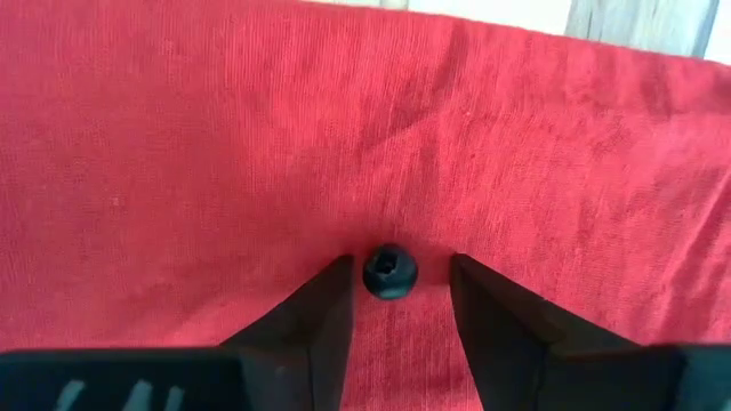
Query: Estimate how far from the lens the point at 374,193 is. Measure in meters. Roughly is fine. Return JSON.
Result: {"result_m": 0.09}
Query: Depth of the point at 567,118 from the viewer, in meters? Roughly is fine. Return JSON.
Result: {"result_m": 0.09}
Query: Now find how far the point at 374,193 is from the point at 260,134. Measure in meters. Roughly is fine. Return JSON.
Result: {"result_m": 0.03}
